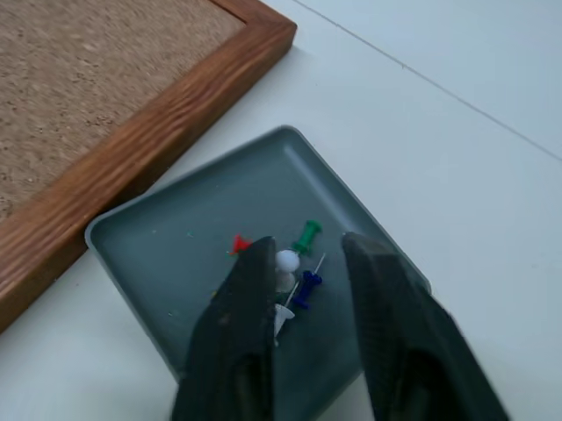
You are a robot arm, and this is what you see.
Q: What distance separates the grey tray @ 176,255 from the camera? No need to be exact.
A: Around 12 cm
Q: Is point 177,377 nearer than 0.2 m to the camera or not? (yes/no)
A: Yes
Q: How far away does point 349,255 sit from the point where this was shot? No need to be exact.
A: Around 9 cm
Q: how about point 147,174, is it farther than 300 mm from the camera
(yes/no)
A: No
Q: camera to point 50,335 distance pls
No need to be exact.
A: Around 10 cm
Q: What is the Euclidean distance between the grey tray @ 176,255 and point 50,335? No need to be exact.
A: Around 4 cm
